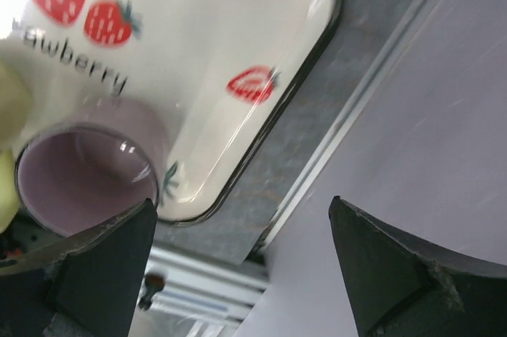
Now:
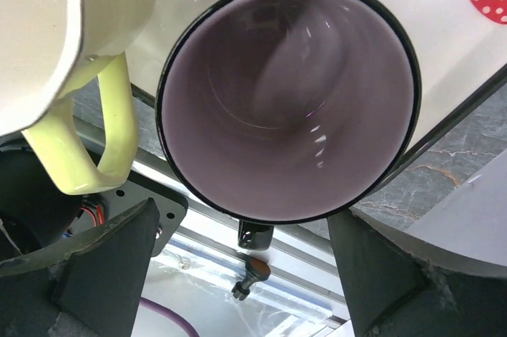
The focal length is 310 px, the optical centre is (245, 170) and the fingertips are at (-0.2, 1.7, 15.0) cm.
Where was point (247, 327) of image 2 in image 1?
out of view
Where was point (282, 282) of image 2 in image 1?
[179, 293]
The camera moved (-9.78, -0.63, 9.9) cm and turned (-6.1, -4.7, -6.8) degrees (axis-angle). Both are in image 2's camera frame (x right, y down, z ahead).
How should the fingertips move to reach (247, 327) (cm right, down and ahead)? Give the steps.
Match in image 1: out of view, so can't triangulate
Estimated depth ≈ 33.1 cm
Right of the camera = (x − centre x) × depth / focal length = (247 − 245) × 33.1 / 310 = 0.2 cm
Down from the camera = (y − centre y) × depth / focal length = (327 − 170) × 33.1 / 310 = 16.8 cm
Offset = (right, down, depth) − fingertips = (0.2, 16.8, 33.1) − (-0.2, 1.7, 15.0) = (0.4, 15.1, 18.1) cm
Would the fingertips close on that exact spot? no
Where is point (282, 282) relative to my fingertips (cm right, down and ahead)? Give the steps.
Match in image 1: (179, 293)
Lens distortion: small
Without the rotation = (179, 293) rotated by (6.1, 4.7, 6.8) degrees = (195, 248)
Parallax in x = 195 − 282 = -87 px
Pixels from centre = 195 − 245 = -50 px
Depth = (focal length × move right − pixels from centre × move ahead) / parallax = (310 × (-9.78) − (-50) × 9.9) / (-87) = (-3031.8 − (-495)) / (-87) = -2536.8 / (-87) = 29.2 cm
Right of the camera = (x − centre x) × depth / focal length = (282 − 245) × 29.2 / 310 = 3.5 cm
Down from the camera = (y − centre y) × depth / focal length = (282 − 170) × 29.2 / 310 = 10.5 cm
Offset = (right, down, depth) − fingertips = (3.5, 10.5, 29.2) − (-0.2, 1.7, 15.0) = (3.7, 8.8, 14.2) cm
Would the fingertips close on that exact spot? no
